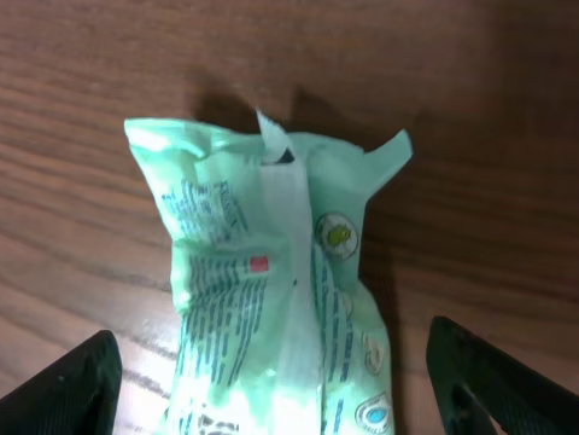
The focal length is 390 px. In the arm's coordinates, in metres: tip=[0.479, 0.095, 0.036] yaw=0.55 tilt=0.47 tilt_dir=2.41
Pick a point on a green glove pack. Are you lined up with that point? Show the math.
Green glove pack: pixel (263, 193)
Spot straight below the gripper: (269, 345)
Error right in the image ≈ -0.003 m
Error up in the image ≈ 0.042 m
Image right, in the arm's axes = (cos(yaw), sin(yaw)) = (cos(0.55), sin(0.55)) = (0.853, 0.523)
Image up, in the arm's axes = (-sin(yaw), cos(yaw)) = (-0.523, 0.853)
Move = error right × image right + error up × image up = -0.003 × (0.853, 0.523) + 0.042 × (-0.523, 0.853) = (-0.025, 0.034) m
Target = tip + move = (0.479, 0.095) + (-0.025, 0.034) = (0.454, 0.129) m
Length of the move = √((-0.025)² + 0.034²) = 0.042 m
Lined up (within 0.02 m)? 0.042 ≥ 0.02, so no
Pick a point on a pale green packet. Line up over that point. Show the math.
Pale green packet: pixel (232, 195)
Spot straight below the gripper: (269, 345)
Error right in the image ≈ -0.012 m
Error up in the image ≈ 0.041 m
Image right, in the arm's axes = (cos(yaw), sin(yaw)) = (cos(0.55), sin(0.55)) = (0.853, 0.523)
Image up, in the arm's axes = (-sin(yaw), cos(yaw)) = (-0.523, 0.853)
Move = error right × image right + error up × image up = -0.012 × (0.853, 0.523) + 0.041 × (-0.523, 0.853) = (-0.032, 0.029) m
Target = tip + move = (0.479, 0.095) + (-0.032, 0.029) = (0.447, 0.124) m
Length of the move = √((-0.032)² + 0.029²) = 0.043 m
Lined up before the move (within 0.02 m)? 0.043 ≥ 0.02, so no
